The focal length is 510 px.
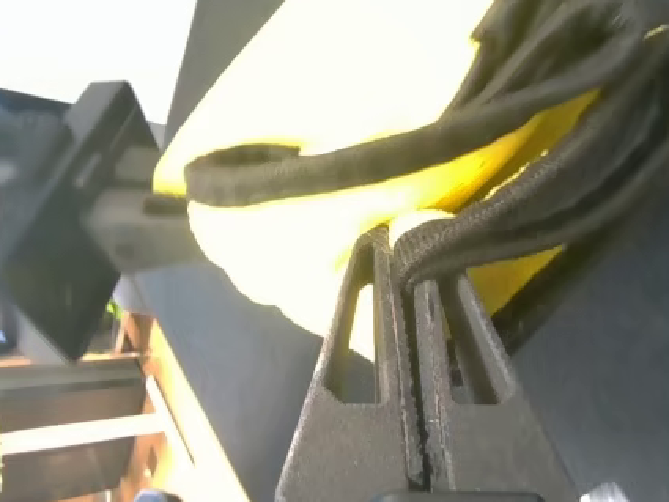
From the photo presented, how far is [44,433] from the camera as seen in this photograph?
1969 mm

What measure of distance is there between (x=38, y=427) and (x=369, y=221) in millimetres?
2400

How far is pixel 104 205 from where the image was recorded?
18.4 cm

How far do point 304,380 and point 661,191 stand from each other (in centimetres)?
24.8

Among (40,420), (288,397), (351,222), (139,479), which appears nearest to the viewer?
(351,222)

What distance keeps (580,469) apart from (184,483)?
2158mm

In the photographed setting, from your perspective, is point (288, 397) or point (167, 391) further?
point (167, 391)

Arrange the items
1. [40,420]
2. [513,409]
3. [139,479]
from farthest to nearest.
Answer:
[139,479] → [40,420] → [513,409]

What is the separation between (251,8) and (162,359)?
2143 millimetres

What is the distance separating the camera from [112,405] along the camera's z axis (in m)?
2.32

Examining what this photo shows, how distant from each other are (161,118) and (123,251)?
441 mm

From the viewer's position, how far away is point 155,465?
7.541 feet

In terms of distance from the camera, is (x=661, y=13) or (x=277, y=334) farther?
(x=277, y=334)

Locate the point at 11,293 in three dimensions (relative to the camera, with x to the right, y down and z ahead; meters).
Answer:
(-0.098, 0.013, 0.159)

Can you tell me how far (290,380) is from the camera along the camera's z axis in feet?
1.22

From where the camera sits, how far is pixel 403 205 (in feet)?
0.47

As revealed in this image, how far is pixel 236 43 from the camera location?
0.47 meters

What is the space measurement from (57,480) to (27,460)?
0.19 m

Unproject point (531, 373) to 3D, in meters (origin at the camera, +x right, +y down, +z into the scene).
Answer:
(0.089, 0.055, 0.224)

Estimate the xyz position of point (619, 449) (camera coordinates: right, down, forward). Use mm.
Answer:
(112, 78, 193)

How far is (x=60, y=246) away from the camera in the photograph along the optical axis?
0.17 metres

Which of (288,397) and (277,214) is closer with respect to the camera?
(277,214)

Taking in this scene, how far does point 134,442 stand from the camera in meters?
2.32
